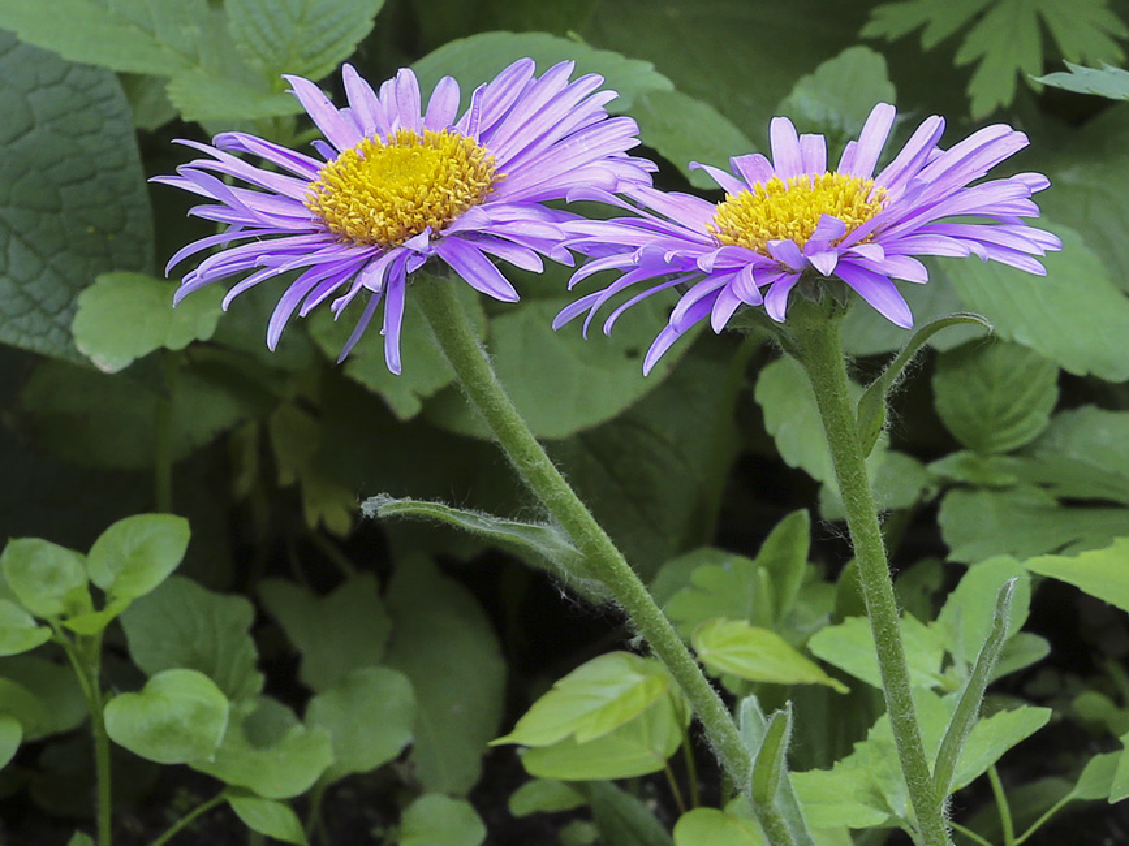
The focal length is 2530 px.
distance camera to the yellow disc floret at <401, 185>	9.2 inches
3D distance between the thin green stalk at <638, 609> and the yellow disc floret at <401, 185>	1.8 inches
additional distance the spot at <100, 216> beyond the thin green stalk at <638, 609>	3.6 inches
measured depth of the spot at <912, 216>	9.0 inches
